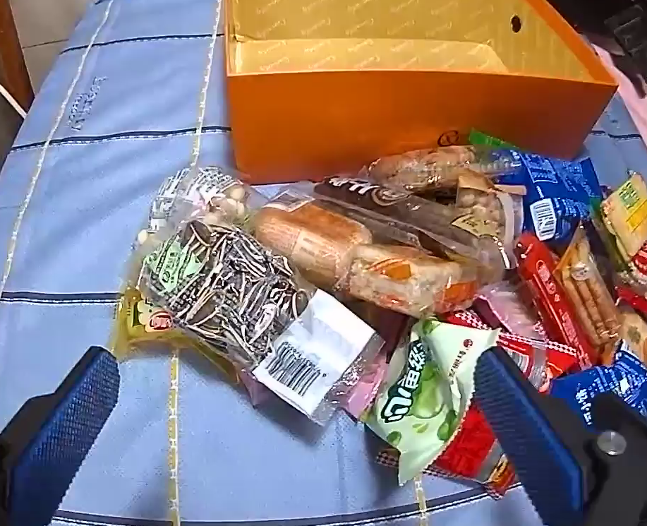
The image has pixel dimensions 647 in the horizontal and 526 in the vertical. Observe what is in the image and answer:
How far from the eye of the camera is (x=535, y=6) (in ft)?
1.22

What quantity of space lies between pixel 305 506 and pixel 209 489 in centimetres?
6.0

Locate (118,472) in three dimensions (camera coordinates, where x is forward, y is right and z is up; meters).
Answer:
(0.232, -0.128, -0.137)

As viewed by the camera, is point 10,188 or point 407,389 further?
point 10,188

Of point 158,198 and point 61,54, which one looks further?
point 61,54

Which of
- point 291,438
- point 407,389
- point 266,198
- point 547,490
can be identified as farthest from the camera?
point 266,198

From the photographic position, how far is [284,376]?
21.8 cm

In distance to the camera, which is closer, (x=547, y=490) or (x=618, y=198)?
(x=547, y=490)

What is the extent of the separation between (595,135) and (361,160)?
1.035 ft

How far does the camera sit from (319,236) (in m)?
0.25

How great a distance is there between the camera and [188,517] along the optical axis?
0.742ft

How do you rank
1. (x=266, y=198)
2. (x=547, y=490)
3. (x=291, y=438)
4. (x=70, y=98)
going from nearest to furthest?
(x=547, y=490) < (x=291, y=438) < (x=266, y=198) < (x=70, y=98)

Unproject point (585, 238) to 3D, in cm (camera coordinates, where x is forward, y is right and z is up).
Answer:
(26.4, 18.3, 1.4)

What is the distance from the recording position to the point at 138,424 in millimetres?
249

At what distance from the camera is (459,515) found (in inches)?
9.41

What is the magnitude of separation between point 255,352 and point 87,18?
1.669ft

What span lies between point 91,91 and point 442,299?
39.2 cm

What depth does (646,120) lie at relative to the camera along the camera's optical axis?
458 mm

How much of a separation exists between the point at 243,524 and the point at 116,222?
23.8cm

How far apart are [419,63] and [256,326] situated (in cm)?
36.2

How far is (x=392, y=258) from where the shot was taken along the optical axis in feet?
0.75

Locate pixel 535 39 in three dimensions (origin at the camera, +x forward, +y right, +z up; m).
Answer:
(0.392, 0.239, 0.241)

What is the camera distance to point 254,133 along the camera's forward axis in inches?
11.32
